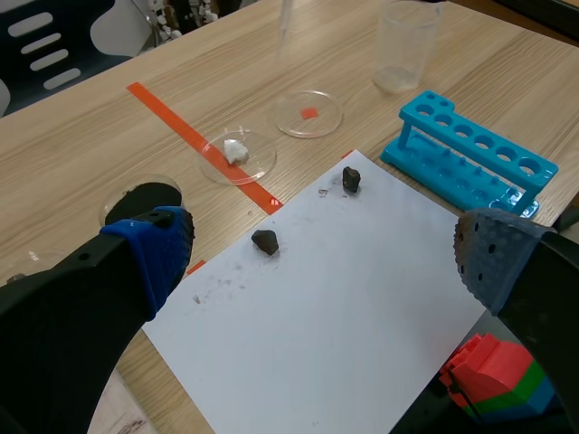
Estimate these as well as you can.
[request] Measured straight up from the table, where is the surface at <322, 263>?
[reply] ~0.0 in
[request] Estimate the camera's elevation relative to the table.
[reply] ~12.2 in
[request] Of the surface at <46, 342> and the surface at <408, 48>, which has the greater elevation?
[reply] the surface at <46, 342>
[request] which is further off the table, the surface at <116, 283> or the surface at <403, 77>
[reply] the surface at <116, 283>
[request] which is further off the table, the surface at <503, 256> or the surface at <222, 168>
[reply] the surface at <503, 256>
